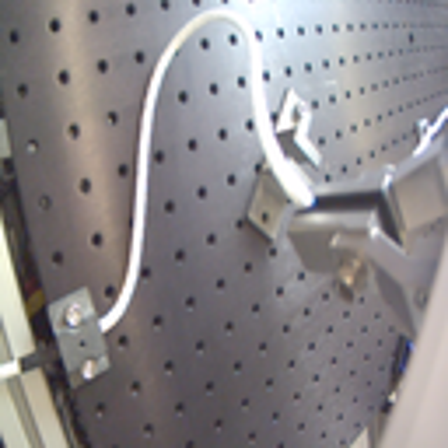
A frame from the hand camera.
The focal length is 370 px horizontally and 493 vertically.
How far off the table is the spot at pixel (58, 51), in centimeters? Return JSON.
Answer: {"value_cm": 0.0}
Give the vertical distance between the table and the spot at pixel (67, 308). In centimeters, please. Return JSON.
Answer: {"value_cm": 1.6}
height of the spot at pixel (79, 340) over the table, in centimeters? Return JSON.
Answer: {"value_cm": 1.8}
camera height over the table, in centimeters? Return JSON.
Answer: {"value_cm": 21.4}
